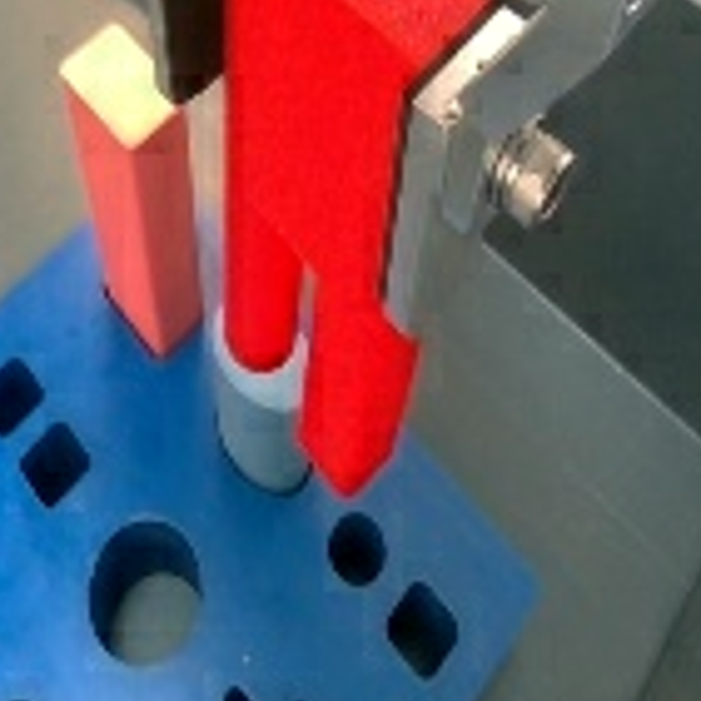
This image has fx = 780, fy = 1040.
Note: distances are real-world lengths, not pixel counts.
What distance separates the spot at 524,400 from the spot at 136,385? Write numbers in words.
Nineteen centimetres

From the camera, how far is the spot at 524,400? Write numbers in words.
Forty centimetres

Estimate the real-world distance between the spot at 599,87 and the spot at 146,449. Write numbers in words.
Twenty-three centimetres

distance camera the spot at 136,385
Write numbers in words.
Thirty-two centimetres

